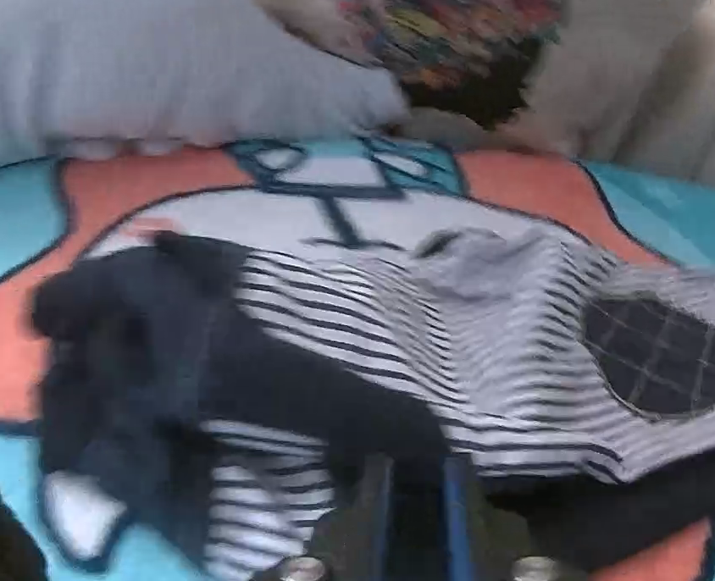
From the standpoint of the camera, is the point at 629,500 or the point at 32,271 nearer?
the point at 629,500

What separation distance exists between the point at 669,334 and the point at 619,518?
4.80 inches

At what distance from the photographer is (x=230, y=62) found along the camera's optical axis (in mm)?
308

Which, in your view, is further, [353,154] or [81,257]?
[353,154]

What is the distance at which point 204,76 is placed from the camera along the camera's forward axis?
0.304 m

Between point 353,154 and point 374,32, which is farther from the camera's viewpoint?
point 353,154

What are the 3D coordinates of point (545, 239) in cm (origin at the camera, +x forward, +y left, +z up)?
(23.5, -8.8, 2.5)

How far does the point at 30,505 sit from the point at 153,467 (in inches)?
2.27

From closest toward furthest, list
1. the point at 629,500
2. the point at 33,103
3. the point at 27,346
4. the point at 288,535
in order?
the point at 288,535, the point at 629,500, the point at 27,346, the point at 33,103

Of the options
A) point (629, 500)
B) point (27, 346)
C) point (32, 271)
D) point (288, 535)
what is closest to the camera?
point (288, 535)

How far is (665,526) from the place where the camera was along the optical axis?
0.161 meters

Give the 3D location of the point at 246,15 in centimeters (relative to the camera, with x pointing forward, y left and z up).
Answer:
(30.1, 7.7, 17.9)

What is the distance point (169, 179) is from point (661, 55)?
401 millimetres

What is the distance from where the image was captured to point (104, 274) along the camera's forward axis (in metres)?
0.154

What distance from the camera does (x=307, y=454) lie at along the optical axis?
0.142 m

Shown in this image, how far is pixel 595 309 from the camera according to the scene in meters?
0.239

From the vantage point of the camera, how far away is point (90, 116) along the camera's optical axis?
0.964 ft

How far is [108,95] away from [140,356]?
0.714 ft

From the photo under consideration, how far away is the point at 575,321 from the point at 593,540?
0.102 metres

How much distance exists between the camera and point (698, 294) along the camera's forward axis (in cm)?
26.7

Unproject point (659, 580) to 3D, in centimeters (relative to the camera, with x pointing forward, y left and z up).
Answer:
(15.0, -11.2, -11.0)

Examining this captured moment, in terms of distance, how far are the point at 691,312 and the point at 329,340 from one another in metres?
0.219

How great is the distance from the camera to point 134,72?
0.920 ft
